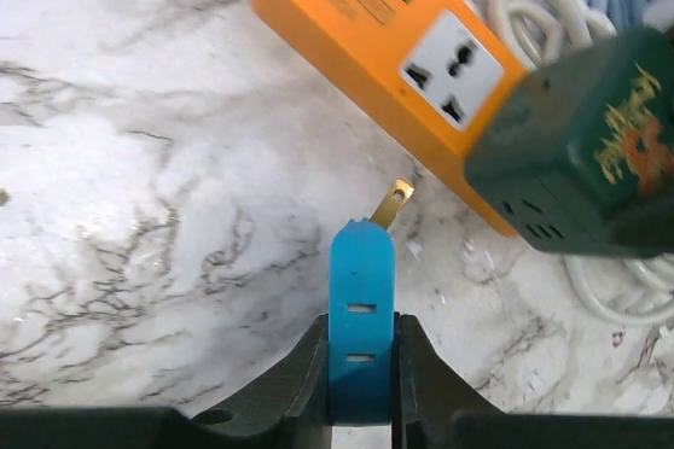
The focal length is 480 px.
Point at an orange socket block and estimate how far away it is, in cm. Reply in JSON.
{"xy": [399, 42], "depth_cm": 17.4}
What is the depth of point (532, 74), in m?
0.179
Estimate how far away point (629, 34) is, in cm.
13.9
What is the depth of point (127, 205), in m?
0.172
